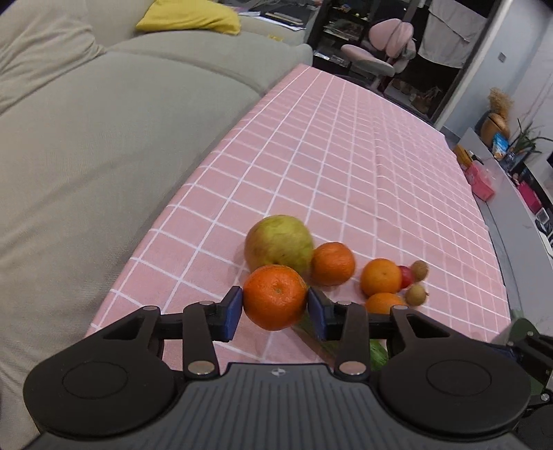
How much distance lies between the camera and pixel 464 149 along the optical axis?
6.210 feet

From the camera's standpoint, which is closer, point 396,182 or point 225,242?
point 225,242

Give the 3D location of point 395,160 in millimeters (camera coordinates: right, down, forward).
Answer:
(251, -149, 494)

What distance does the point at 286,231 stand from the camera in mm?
213

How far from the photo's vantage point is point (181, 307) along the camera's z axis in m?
0.207

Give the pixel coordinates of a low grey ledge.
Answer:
[501,180]

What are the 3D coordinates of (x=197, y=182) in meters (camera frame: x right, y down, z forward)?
(-0.098, -0.059, 0.302)

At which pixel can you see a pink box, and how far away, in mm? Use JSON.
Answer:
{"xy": [480, 180], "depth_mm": 1498}

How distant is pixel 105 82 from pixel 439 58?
11.299 feet

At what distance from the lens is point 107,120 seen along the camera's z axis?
12.69 inches

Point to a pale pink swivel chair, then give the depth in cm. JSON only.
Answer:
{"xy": [383, 44], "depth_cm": 161.7}

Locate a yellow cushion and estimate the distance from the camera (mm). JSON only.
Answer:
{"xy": [190, 17], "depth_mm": 737}

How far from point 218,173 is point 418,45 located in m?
3.424

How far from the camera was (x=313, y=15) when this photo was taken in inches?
71.49

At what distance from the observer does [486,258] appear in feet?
1.294

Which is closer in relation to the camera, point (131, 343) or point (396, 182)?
point (131, 343)

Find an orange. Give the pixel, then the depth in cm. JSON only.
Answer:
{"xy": [274, 297], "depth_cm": 13.2}

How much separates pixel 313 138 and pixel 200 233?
290mm

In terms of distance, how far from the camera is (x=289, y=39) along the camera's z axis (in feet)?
3.481

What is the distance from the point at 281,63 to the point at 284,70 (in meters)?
0.072

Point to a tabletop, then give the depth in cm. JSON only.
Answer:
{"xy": [345, 155], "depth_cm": 43.7}

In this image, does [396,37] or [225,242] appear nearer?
[225,242]

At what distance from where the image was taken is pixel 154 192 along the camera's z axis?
0.288m
